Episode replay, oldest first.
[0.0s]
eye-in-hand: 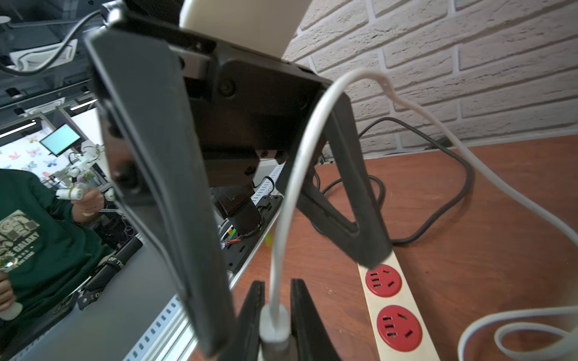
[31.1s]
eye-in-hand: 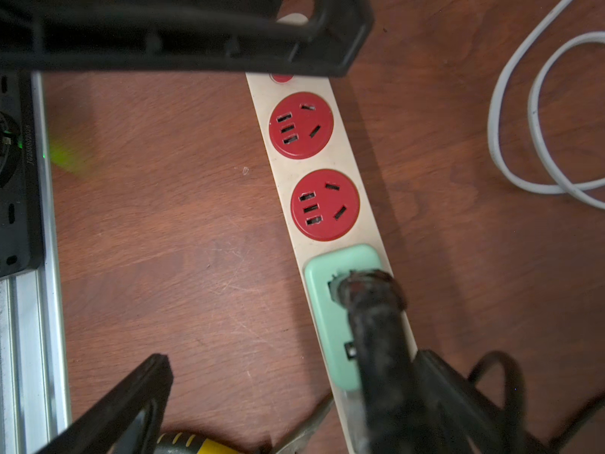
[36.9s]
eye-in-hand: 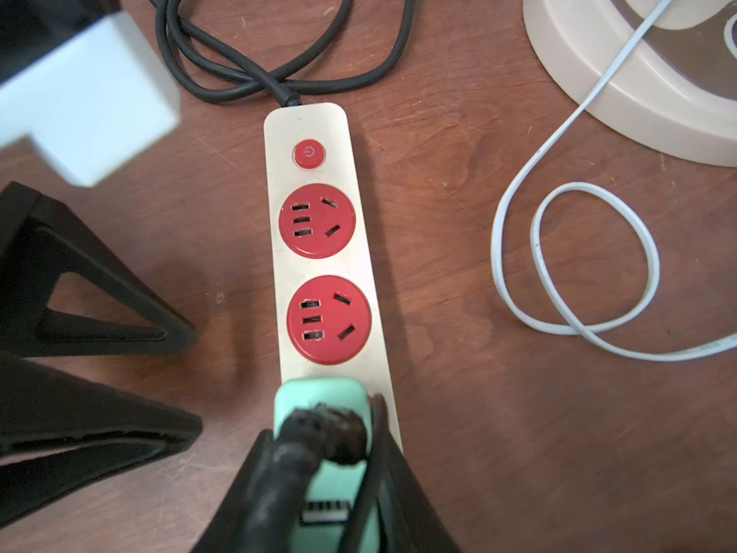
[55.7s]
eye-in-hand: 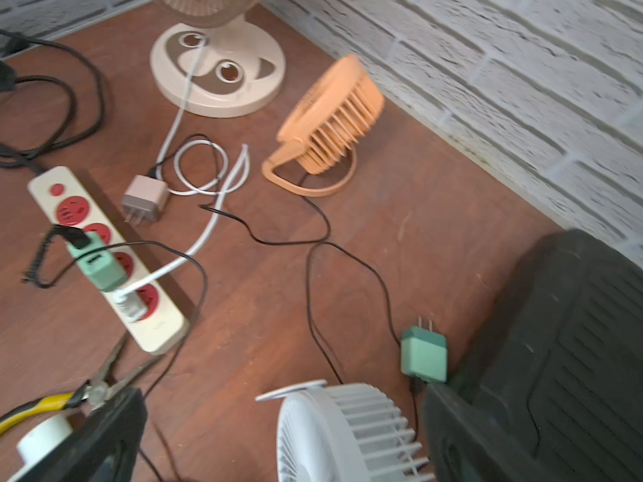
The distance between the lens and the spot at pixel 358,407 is 0.21 metres.
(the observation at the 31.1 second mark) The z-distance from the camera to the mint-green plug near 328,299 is 0.11 metres.
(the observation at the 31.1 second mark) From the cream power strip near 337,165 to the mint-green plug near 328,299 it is 0.06 metres.
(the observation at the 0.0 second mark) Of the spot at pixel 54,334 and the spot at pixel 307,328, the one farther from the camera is the spot at pixel 54,334.
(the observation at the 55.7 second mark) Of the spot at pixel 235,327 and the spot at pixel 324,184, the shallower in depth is the spot at pixel 235,327.
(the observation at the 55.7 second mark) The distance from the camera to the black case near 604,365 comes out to 0.31 metres.
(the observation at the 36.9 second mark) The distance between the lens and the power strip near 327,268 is 0.15 metres.
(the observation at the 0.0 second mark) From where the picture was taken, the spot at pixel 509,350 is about 0.17 metres away.
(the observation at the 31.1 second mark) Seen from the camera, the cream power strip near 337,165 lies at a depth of 0.13 metres.
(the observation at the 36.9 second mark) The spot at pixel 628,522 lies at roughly 0.15 metres from the camera.
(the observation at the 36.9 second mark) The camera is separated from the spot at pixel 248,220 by 0.16 metres.
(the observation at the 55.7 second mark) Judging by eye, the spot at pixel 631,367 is 0.31 metres from the camera.
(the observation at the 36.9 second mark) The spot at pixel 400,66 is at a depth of 0.20 metres.
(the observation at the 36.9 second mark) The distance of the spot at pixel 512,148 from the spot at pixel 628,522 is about 0.17 metres.
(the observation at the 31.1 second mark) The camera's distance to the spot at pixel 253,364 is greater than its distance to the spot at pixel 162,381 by 0.07 metres.
